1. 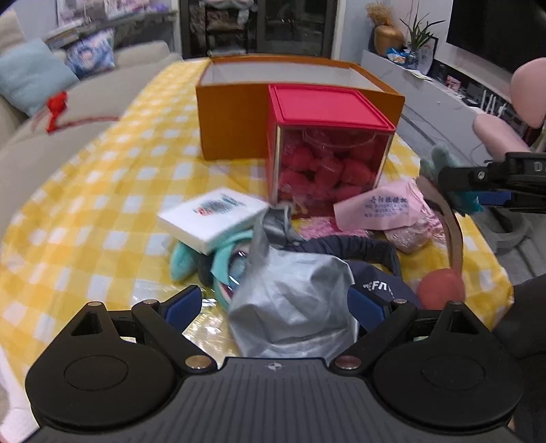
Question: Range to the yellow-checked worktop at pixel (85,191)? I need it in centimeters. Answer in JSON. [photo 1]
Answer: {"answer_cm": 29.4}

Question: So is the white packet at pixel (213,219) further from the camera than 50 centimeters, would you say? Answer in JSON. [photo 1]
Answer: {"answer": false}

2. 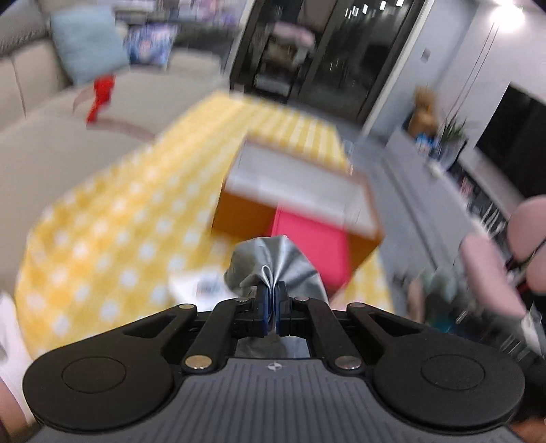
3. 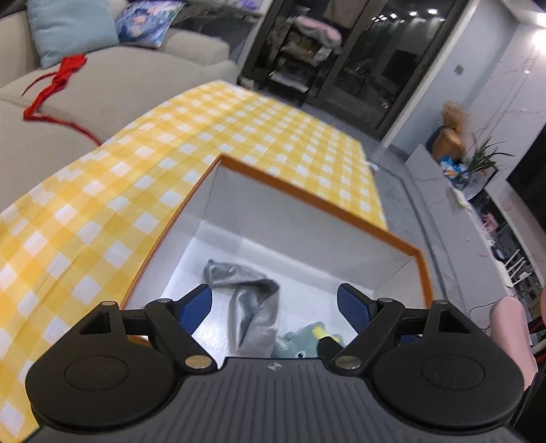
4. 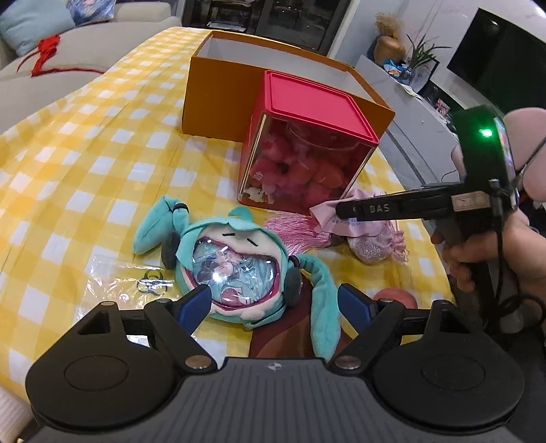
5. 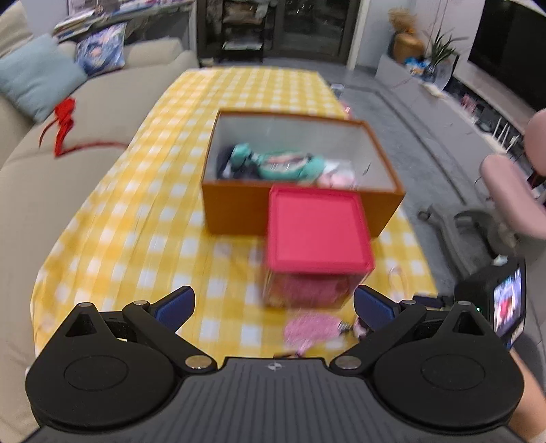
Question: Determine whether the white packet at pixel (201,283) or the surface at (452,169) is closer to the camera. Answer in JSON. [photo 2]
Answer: {"answer": "white packet at pixel (201,283)"}

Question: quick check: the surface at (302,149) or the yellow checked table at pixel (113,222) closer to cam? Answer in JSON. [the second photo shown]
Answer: {"answer": "yellow checked table at pixel (113,222)"}

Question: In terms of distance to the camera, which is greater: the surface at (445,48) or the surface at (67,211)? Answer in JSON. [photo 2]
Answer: {"answer": "surface at (445,48)"}

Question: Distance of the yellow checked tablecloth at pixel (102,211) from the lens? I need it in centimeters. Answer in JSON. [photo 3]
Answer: {"answer_cm": 27.7}

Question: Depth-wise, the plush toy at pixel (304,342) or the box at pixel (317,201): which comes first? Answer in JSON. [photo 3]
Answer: {"answer": "plush toy"}

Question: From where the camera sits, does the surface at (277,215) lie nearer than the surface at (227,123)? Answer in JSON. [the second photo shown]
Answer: {"answer": true}

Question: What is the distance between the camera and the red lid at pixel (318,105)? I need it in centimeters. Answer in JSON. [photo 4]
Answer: {"answer_cm": 23.2}

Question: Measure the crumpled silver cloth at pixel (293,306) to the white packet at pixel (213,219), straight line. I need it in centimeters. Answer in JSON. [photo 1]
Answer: {"answer_cm": 10.3}

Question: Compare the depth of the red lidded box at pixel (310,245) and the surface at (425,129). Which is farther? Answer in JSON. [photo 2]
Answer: {"answer": "surface at (425,129)"}

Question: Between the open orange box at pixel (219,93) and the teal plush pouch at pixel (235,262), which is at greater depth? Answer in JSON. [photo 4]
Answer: {"answer": "open orange box"}

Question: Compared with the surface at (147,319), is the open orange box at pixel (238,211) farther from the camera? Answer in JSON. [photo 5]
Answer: {"answer": true}

